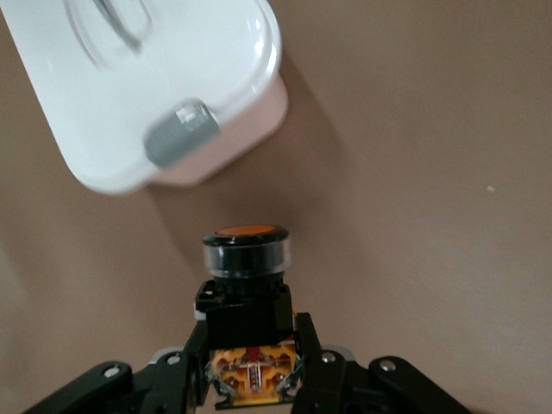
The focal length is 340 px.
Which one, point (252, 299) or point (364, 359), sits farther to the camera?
point (364, 359)

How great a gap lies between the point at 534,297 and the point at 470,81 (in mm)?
234

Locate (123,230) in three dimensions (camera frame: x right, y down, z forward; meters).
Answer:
(-0.216, 0.031, 0.465)

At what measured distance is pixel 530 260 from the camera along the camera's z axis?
332 millimetres

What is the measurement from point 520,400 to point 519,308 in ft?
0.291

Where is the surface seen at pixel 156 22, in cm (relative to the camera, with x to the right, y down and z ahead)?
(-10.9, -16.7, 29.7)

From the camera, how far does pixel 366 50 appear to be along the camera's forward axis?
0.395 meters

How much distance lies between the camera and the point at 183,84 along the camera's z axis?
282mm

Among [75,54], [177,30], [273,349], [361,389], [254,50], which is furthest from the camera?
[75,54]

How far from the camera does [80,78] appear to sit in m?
0.314

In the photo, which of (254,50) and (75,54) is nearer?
(254,50)

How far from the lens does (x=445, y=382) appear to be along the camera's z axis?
1.128 feet

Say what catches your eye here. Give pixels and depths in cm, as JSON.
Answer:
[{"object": "switch", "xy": [246, 285], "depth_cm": 13.1}]

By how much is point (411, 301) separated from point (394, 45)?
0.959 ft

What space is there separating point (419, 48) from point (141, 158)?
32.6 centimetres

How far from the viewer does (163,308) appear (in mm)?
439

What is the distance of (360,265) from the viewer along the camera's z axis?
1.235 ft

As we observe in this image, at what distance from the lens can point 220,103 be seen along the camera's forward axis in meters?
0.269
